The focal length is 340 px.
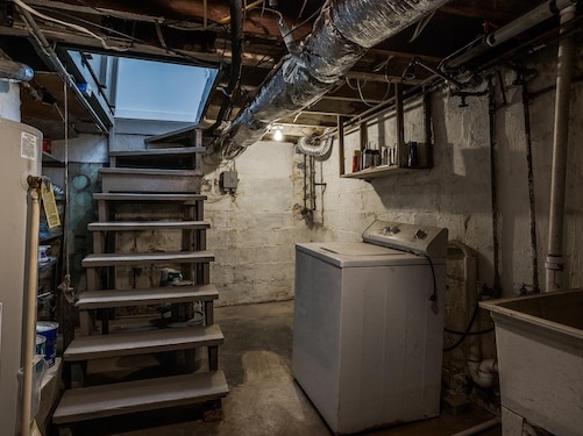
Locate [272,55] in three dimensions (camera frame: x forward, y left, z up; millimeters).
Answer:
(2178, 119, 1035)

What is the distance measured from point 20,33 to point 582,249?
2.94 m

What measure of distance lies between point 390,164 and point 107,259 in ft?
7.12

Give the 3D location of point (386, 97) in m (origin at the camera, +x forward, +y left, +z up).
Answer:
(3.04, -0.85, 1.07)

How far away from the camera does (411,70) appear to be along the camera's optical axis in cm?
255

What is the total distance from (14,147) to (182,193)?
1.99m

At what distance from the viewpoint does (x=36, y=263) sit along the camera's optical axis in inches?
40.7

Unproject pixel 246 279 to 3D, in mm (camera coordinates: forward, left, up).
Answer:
(4505, 605, -825)

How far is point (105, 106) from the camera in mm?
3485

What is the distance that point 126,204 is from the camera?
12.4 ft

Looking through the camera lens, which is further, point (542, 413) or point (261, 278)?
point (261, 278)

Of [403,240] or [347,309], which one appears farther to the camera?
[403,240]

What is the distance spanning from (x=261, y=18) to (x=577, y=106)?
1.62 metres

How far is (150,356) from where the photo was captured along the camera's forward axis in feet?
9.61

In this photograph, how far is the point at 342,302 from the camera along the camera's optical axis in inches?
73.3

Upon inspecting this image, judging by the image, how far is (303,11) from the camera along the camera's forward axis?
1800 millimetres

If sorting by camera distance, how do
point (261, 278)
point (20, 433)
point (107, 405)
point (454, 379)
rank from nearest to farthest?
point (20, 433) → point (107, 405) → point (454, 379) → point (261, 278)

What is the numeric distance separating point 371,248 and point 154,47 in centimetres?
177

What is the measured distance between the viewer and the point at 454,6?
169cm

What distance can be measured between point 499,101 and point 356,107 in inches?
62.4

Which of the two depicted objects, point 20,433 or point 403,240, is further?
point 403,240

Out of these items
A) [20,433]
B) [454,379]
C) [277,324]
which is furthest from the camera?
[277,324]

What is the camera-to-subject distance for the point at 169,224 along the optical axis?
2570mm
